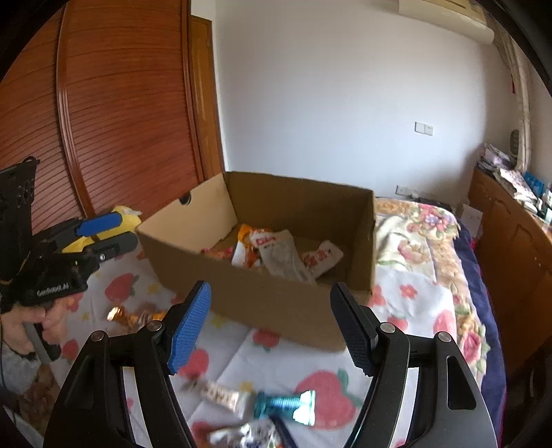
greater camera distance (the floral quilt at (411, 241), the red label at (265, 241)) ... the floral quilt
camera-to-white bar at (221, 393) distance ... 17.2 cm
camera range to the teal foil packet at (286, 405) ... 16.0 cm
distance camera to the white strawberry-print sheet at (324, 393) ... 17.8 cm
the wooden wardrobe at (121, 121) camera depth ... 62.6 cm
